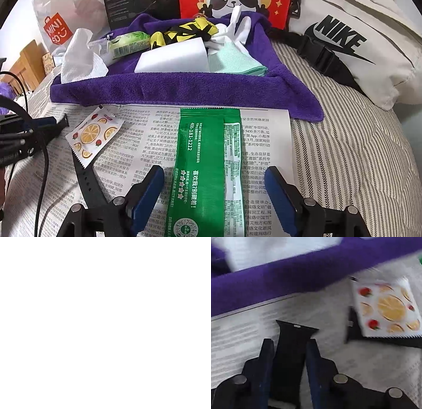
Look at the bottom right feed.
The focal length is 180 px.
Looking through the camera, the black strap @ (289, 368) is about 12 centimeters away.
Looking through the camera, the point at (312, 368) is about 10 centimeters away.
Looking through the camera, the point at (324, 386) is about 8 centimeters away.
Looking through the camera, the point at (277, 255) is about 14 centimeters away.
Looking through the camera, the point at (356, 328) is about 15 centimeters away.
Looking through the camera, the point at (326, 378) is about 9 centimeters away.
